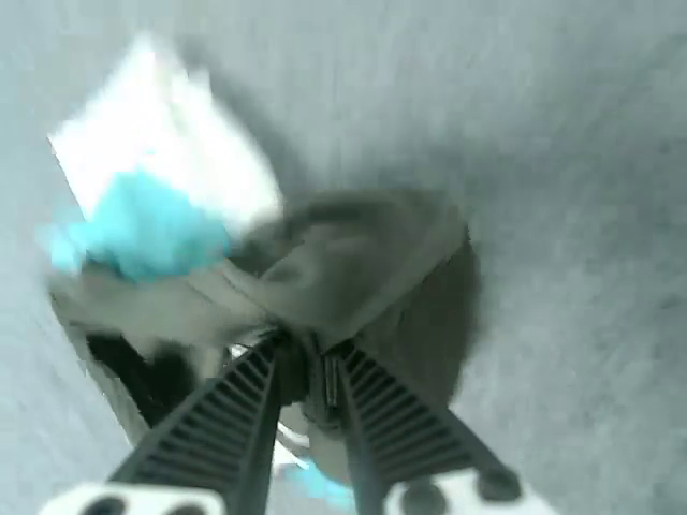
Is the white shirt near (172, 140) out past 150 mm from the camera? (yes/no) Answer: Yes
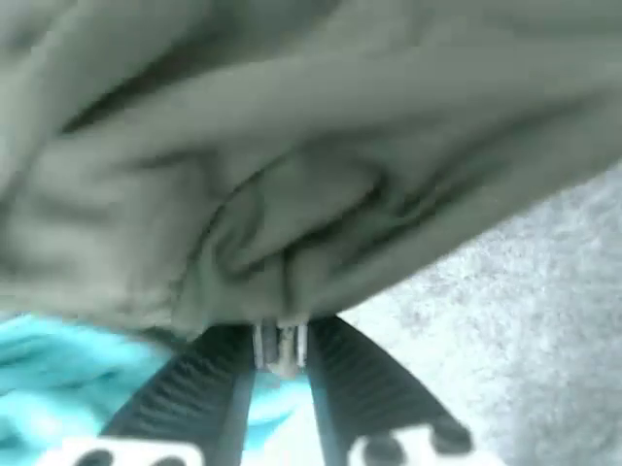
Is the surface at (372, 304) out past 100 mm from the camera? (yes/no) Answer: Yes
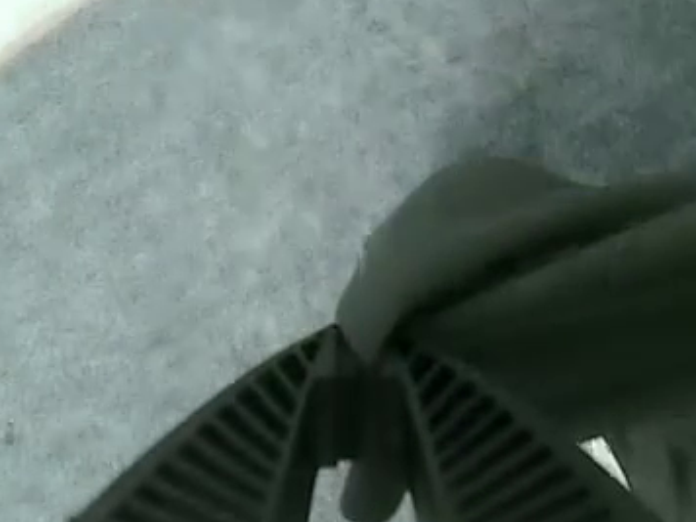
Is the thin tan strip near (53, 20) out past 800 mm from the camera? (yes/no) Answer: No
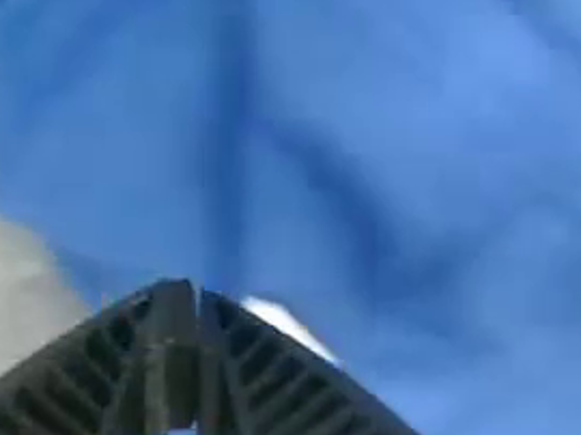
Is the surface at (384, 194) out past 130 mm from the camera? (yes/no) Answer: Yes
